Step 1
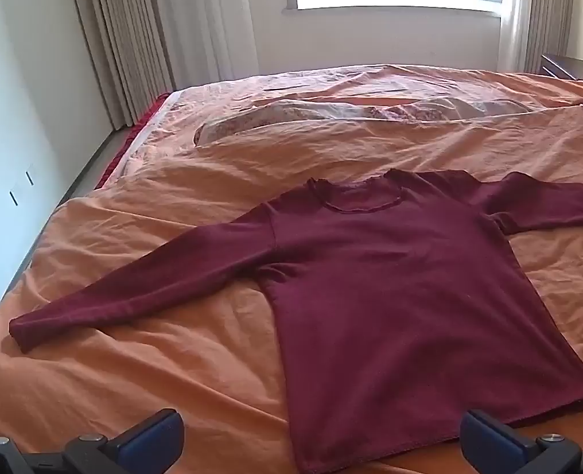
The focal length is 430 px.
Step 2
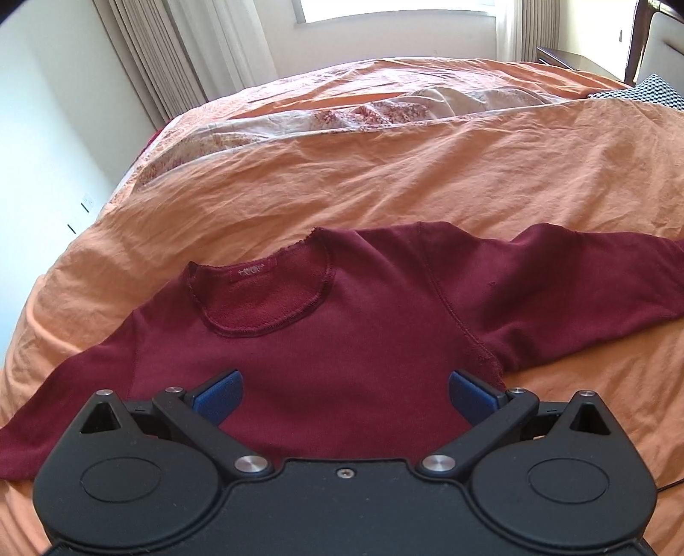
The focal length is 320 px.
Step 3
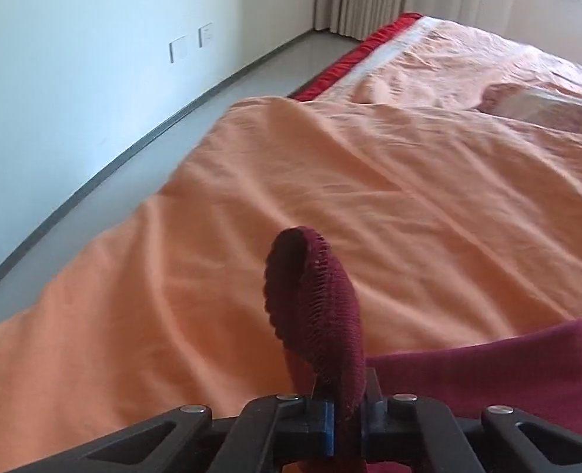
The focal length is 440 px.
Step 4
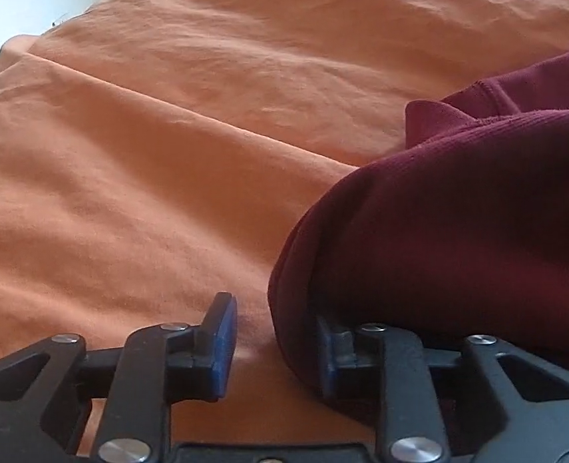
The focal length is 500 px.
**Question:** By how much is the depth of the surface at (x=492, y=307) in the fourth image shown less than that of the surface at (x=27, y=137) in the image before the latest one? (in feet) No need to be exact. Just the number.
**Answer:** 3

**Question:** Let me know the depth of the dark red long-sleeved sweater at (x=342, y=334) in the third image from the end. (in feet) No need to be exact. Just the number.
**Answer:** 1

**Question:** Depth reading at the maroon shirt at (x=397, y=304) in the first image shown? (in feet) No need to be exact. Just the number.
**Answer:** 2

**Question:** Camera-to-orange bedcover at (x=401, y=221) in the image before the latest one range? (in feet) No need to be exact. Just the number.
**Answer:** 1

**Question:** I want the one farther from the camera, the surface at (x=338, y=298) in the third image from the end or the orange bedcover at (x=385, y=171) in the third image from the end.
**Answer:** orange bedcover at (x=385, y=171) in the third image from the end

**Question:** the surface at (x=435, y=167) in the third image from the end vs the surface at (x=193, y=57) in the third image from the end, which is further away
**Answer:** surface at (x=193, y=57) in the third image from the end

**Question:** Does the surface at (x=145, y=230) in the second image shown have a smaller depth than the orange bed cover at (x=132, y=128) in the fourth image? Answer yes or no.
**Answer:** no

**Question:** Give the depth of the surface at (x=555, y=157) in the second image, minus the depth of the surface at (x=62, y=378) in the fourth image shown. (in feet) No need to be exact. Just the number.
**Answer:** 1

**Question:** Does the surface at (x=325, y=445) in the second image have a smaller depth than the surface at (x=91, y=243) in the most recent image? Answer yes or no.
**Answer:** no

